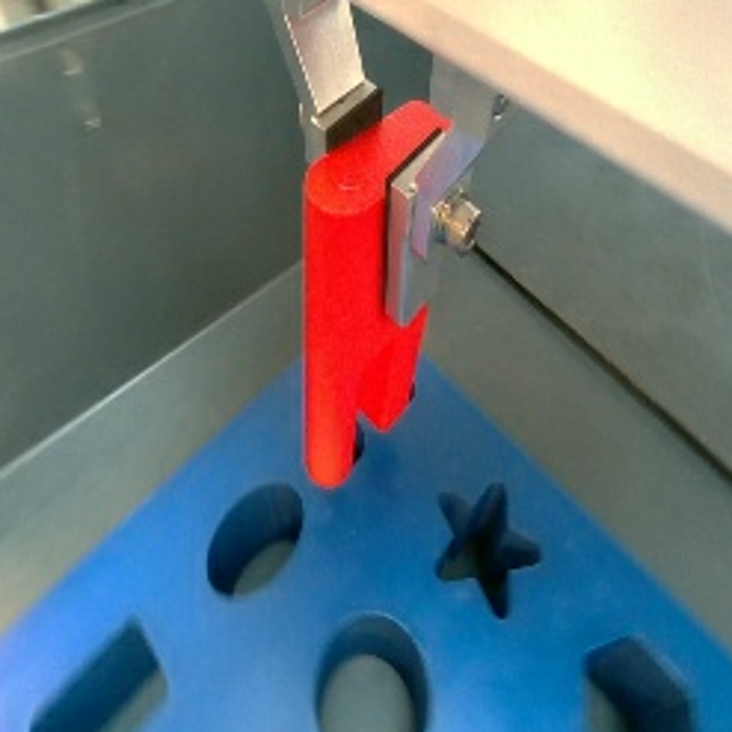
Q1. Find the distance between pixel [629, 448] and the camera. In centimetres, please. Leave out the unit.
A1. 28.2

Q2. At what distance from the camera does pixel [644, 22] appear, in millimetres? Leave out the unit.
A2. 62

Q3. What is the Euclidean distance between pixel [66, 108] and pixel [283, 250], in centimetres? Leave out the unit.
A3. 14.7

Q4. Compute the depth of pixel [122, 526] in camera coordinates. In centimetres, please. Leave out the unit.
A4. 19.5

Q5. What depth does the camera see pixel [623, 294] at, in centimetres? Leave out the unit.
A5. 29.8

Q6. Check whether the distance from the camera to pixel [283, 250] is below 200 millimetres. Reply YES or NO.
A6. NO.

